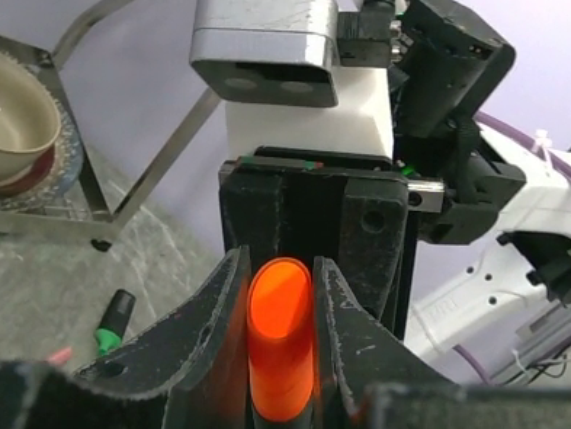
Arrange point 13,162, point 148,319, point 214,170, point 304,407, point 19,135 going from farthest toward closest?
point 214,170, point 148,319, point 19,135, point 13,162, point 304,407

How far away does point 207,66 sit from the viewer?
162mm

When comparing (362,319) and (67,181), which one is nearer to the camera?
(362,319)

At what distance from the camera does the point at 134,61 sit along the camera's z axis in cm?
81.2

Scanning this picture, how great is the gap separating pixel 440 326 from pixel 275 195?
0.386 meters

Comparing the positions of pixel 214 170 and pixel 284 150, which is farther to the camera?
pixel 214 170

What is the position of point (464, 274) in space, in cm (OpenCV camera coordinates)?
(16.9, 5.6, 53.0)

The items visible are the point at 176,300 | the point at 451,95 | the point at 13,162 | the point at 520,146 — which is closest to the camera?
the point at 451,95

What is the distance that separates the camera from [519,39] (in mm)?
703

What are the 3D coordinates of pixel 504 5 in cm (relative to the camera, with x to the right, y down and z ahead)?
(27.4, -26.1, 69.0)

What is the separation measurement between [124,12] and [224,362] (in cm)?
79.2

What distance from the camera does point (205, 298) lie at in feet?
0.364

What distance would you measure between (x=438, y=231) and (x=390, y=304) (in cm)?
11.9

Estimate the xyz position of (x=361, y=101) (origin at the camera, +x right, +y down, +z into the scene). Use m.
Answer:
(0.025, -0.038, 0.189)

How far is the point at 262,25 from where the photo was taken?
6.14 inches

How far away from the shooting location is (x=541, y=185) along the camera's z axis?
0.361 meters

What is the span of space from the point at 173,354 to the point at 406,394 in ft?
0.184

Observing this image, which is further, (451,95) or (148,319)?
(148,319)

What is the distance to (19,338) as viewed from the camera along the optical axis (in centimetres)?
51.4

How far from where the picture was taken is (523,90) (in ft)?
2.368

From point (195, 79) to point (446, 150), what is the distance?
57.3cm

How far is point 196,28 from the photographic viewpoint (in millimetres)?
159

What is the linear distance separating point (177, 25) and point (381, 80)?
2.159 ft
